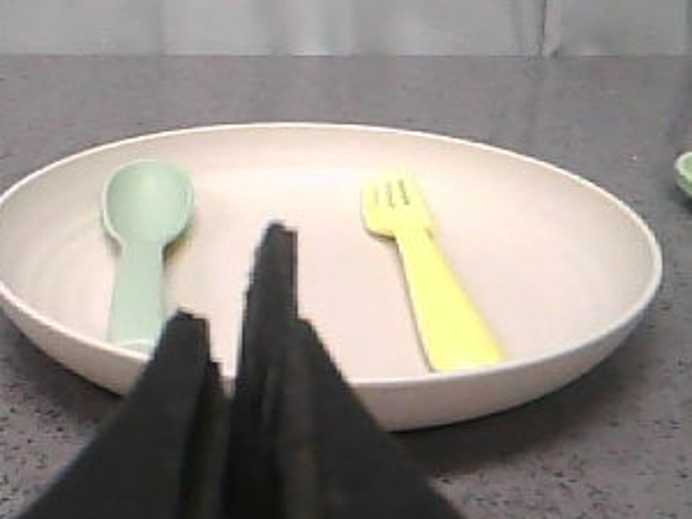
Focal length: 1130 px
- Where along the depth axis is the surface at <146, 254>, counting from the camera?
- approx. 15.6 in
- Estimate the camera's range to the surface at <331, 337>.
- approx. 14.8 in
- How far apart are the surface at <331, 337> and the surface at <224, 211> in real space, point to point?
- approx. 4.1 in
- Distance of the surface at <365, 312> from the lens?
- approx. 15.5 in
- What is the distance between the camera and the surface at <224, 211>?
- approx. 18.0 in
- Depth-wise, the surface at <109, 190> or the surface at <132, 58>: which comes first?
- the surface at <109, 190>
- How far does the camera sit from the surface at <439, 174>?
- approx. 18.8 in
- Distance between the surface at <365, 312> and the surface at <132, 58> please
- approx. 16.0 in
